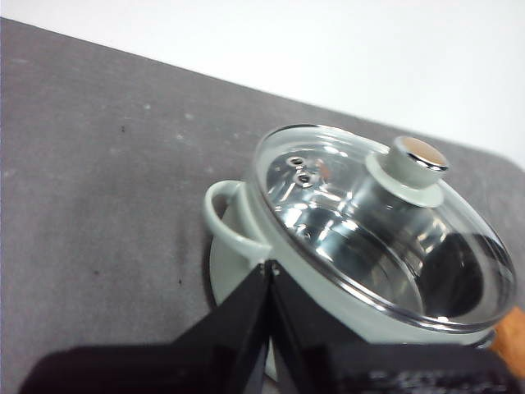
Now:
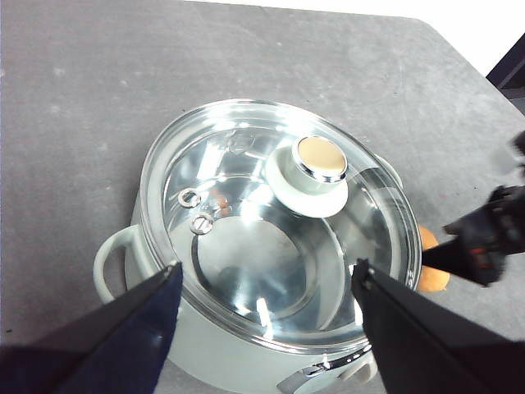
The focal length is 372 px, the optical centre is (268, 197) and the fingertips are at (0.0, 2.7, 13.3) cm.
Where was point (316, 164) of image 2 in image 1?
[419, 156]
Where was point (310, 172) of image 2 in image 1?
[414, 158]
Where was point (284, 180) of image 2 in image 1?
[385, 173]
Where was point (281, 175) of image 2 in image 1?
[383, 170]
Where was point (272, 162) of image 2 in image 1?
[374, 160]
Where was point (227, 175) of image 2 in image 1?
[317, 204]
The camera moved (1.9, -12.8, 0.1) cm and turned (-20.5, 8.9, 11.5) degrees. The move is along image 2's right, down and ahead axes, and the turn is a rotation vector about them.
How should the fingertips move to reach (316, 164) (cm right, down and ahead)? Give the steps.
Match in image 1: (419, 156)
Lens distortion: small
Without the rotation = (419, 156) rotated by (20.5, -8.9, -11.5) degrees = (343, -11)
Shift in y = -11 - 164 = -175 px
Pixels from centre = -11 - 197 = -208 px
Depth = (focal length · move down - pixels from centre · move ahead) / shift = (372 · (-12.8) - (-208) · 0.1) / (-175) = (-4761.6 - (-20.8)) / (-175) = -4740.8 / (-175) = 27.1 cm
Right of the camera = (x - centre x) · depth / focal length = (316 - 268) · 27.1 / 372 = 3.5 cm
Down from the camera = (y - centre y) · depth / focal length = (164 - 197) · 27.1 / 372 = -2.4 cm
Offset = (right, down, depth) - fingertips = (3.5, -2.4, 27.1) - (0.0, 2.7, 13.3) = (3.5, -5.1, 13.8) cm
Between the fingers? no
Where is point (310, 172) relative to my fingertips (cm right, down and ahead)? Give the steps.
Match in image 1: (414, 158)
Lens distortion: small
Without the rotation = (414, 158) rotated by (20.5, -8.9, -11.5) degrees = (339, -8)
Shift in y = -8 - 172 = -180 px
Pixels from centre = -8 - 197 = -205 px
Depth = (focal length · move down - pixels from centre · move ahead) / shift = (372 · (-12.8) - (-205) · 0.1) / (-180) = (-4761.6 - (-20.5)) / (-180) = -4741.1 / (-180) = 26.3 cm
Right of the camera = (x - centre x) · depth / focal length = (310 - 268) · 26.3 / 372 = 3.0 cm
Down from the camera = (y - centre y) · depth / focal length = (172 - 197) · 26.3 / 372 = -1.8 cm
Offset = (right, down, depth) - fingertips = (3.0, -1.8, 26.3) - (0.0, 2.7, 13.3) = (3.0, -4.5, 13.0) cm
Between the fingers? no
